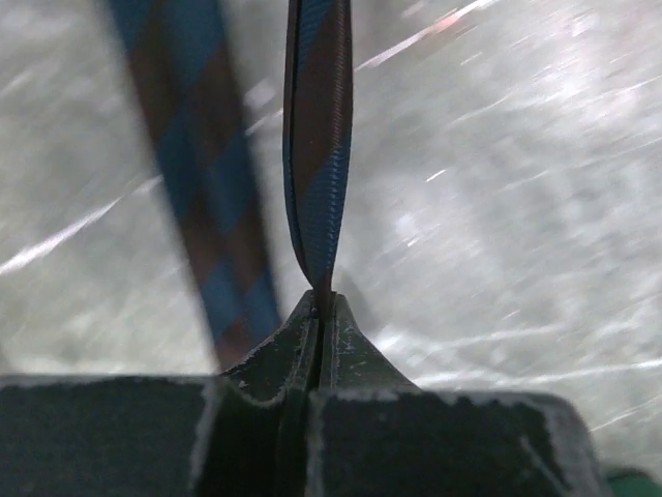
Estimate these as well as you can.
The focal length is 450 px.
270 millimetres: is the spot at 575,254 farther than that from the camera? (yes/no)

no

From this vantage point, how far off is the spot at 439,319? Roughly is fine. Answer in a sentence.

Looking through the camera, the spot at 439,319 is about 203 millimetres away.

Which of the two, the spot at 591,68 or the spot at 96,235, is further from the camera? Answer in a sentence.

Comparing the spot at 96,235 and the spot at 591,68, the more distant object is the spot at 96,235.

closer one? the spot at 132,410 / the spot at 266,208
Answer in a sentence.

Of the spot at 266,208 and the spot at 132,410, the one nearer the lens is the spot at 132,410.

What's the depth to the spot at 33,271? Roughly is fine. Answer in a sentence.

The spot at 33,271 has a depth from the camera of 201 millimetres.

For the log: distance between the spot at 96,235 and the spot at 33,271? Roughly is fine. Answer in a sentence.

The straight-line distance between the spot at 96,235 and the spot at 33,271 is 37 millimetres.

